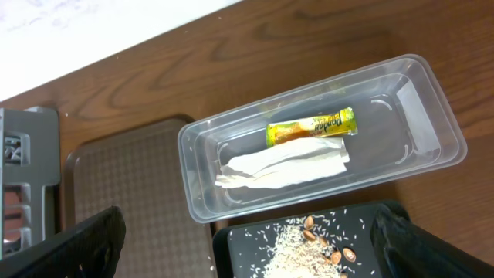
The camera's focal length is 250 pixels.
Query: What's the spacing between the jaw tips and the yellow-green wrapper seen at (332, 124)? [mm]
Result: 303 mm
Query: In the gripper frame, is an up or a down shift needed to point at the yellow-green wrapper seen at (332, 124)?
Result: down
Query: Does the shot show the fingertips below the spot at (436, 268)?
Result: no
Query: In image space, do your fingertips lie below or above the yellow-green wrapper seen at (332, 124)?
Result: below
